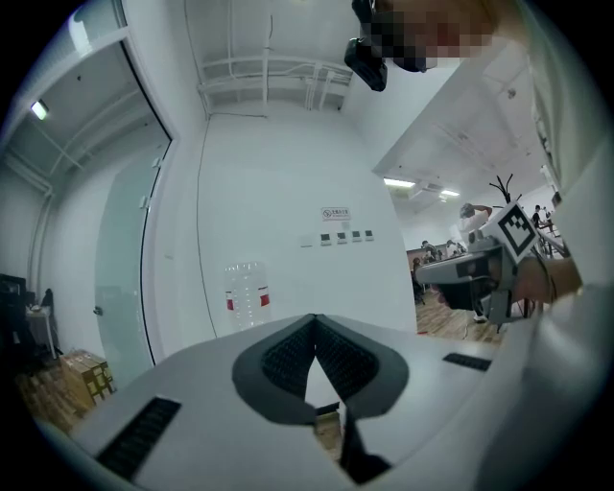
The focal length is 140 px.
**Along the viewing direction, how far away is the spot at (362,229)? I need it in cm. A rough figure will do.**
121 centimetres

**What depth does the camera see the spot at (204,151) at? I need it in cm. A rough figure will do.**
112 centimetres

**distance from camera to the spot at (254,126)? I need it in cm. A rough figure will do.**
129 centimetres

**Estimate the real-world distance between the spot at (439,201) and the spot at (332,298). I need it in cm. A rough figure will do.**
645 centimetres

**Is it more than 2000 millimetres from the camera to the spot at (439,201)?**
Yes

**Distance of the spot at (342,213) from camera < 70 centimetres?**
No

